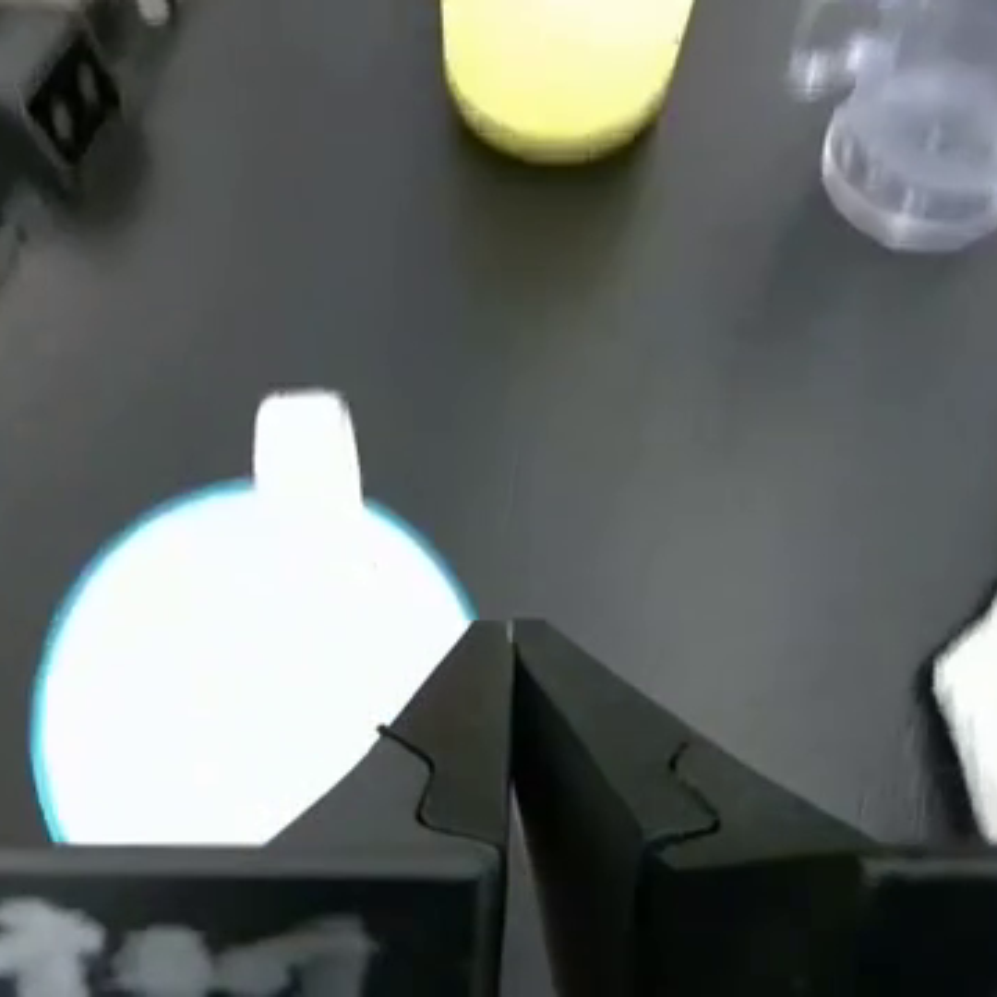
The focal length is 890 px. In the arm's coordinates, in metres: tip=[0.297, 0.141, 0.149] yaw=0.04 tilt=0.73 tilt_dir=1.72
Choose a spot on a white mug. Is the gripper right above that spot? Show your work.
White mug: pixel (231, 690)
Where the gripper would land: (510, 763)
Error right in the picture ≈ -0.051 m
Error up in the picture ≈ 0.004 m
Picture right, in the arm's axes = (cos(yaw), sin(yaw)) = (cos(0.04), sin(0.04)) = (0.999, 0.040)
Picture up, in the arm's axes = (-sin(yaw), cos(yaw)) = (-0.040, 0.999)
Move = error right × picture right + error up × picture up = -0.051 × (0.999, 0.040) + 0.004 × (-0.040, 0.999) = (-0.051, 0.002) m
New position = tip + move = (0.297, 0.141) + (-0.051, 0.002) = (0.246, 0.143) m
Length of the move = √((-0.051)² + 0.002²) = 0.051 m
Lined up (within 0.02 m)? 0.051 ≥ 0.02, so no
